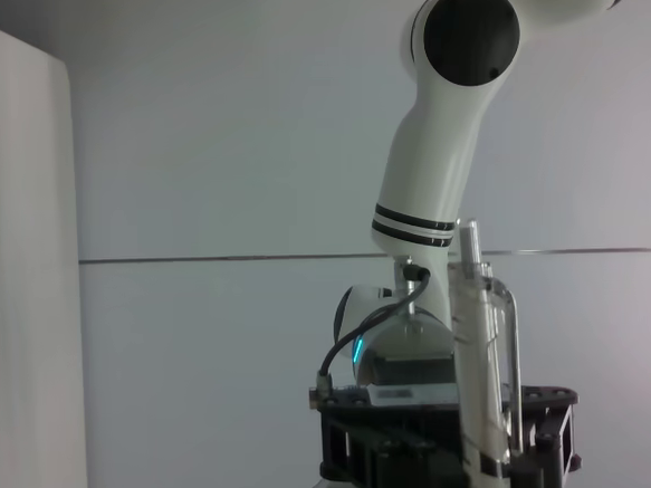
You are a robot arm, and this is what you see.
point (419, 204) range from camera (cm) ... 43.0
camera-to-point (412, 329) distance (cm) ... 39.6
distance from camera to point (11, 232) (cm) ... 53.1
camera depth of point (333, 18) (cm) ... 77.3
point (500, 120) range from camera (cm) ... 82.3
depth to point (296, 197) (cm) ... 80.3
depth at point (613, 384) (cm) ... 90.4
estimated 3D distance, point (296, 197) to point (333, 18) (cm) ... 20.8
